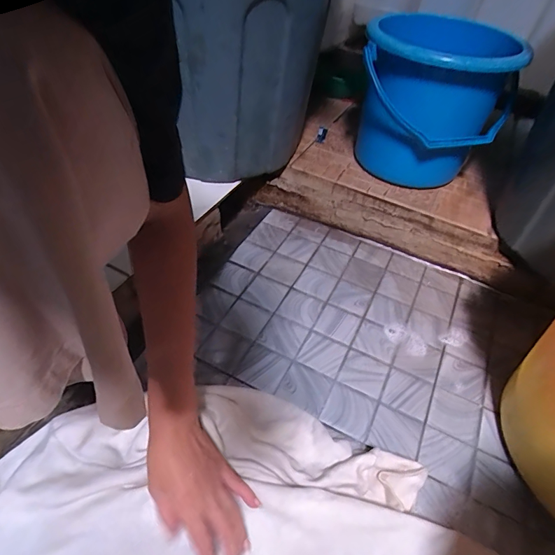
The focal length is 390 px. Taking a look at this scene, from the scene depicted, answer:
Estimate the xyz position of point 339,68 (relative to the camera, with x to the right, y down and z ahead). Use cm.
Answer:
(15.6, -52.9, 100.0)

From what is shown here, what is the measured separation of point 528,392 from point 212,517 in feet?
1.34

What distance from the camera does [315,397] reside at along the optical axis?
546 millimetres

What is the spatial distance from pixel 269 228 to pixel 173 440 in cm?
49.1

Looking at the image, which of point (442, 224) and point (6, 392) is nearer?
point (6, 392)

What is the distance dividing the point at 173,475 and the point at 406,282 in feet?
1.66

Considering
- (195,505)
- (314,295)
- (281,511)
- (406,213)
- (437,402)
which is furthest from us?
(406,213)

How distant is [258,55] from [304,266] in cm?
34.9

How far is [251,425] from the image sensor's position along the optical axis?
19.25 inches

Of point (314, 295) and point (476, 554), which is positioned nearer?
point (476, 554)

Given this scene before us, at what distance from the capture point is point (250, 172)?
2.469 feet

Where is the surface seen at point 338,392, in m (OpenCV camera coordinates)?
(0.086, 0.163, 0.552)

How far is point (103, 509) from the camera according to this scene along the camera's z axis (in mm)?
415

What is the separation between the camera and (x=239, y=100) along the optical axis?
24.53 inches

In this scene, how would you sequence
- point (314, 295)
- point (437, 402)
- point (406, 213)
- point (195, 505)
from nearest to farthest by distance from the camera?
point (195, 505), point (437, 402), point (314, 295), point (406, 213)

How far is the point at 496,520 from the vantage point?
45.4 cm

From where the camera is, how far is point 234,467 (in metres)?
0.44

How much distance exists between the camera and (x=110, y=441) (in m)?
0.47

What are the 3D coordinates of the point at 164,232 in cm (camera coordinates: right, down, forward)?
(-11.5, -4.6, 40.0)

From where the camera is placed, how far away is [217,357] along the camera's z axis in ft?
1.87

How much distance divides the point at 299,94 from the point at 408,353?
489 millimetres

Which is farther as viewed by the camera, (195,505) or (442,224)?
(442,224)

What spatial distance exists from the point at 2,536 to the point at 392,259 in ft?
2.25
